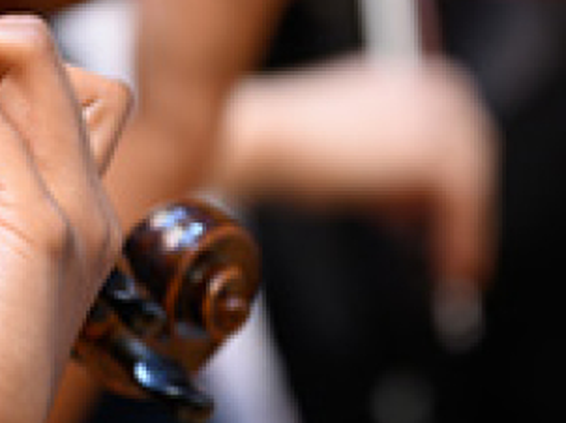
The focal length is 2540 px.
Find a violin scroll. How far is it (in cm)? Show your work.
Pixel: (173, 306)
Edge pixels: (128, 395), (220, 206)
Size in the image = √((220 - 128)² + (395 - 206)²) = 210 px
Physical size ≈ 6.5 cm
Depth = focal length · physical size / size in the image = 2540 · 6.5 / 210 = 78.6 cm
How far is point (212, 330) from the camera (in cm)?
79.2
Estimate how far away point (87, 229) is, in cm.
75.2
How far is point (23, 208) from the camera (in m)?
0.733
